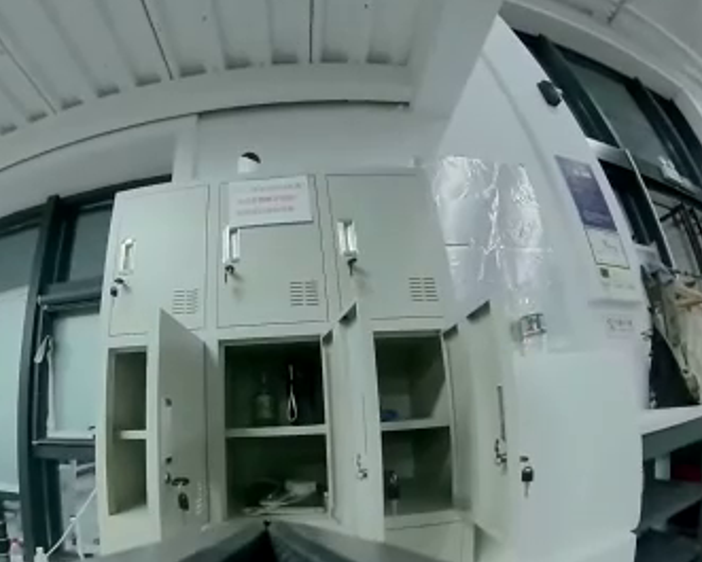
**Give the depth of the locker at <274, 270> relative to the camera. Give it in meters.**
~0.773 m

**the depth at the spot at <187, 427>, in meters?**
~0.490 m

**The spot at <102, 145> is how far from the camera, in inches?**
~57.0 in

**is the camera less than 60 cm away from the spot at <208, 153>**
no

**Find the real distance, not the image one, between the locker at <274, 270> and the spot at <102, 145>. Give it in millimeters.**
~1531 mm

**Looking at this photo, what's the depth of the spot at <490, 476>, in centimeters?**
~51.0 cm

